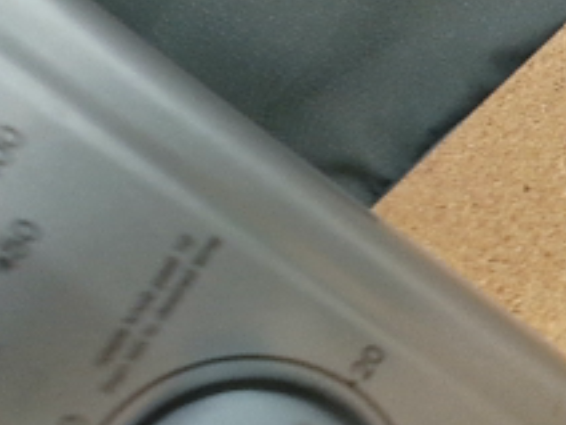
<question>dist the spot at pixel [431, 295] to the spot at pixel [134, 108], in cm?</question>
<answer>Approximately 4.1 cm</answer>
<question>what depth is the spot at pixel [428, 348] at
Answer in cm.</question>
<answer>Approximately 9.7 cm</answer>
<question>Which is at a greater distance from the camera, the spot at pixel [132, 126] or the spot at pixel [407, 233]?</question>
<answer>The spot at pixel [407, 233]</answer>
